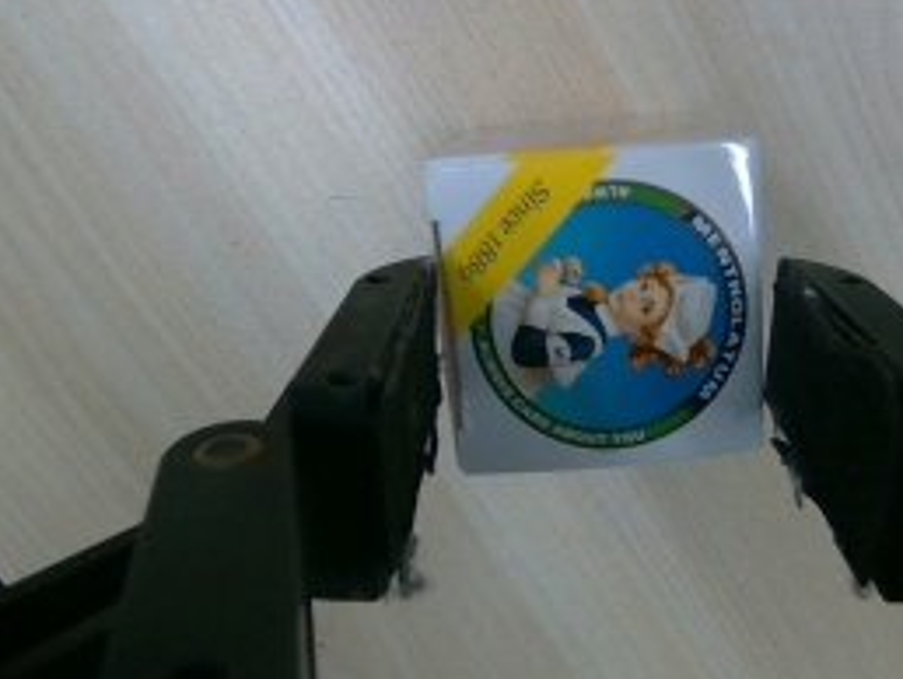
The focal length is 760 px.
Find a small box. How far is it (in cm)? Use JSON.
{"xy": [596, 239], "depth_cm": 9.5}
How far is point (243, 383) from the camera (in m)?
0.17
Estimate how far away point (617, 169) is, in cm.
9.3
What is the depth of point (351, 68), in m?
0.15
